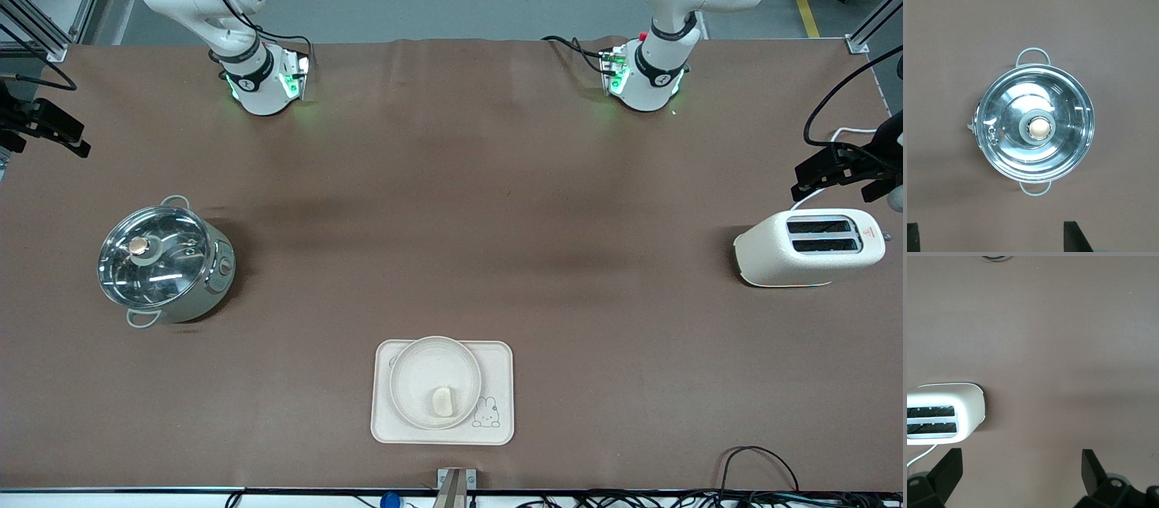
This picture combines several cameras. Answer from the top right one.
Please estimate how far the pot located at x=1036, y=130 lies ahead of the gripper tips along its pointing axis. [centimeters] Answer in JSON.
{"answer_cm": 28.8}

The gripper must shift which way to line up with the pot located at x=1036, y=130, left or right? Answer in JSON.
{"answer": "right"}

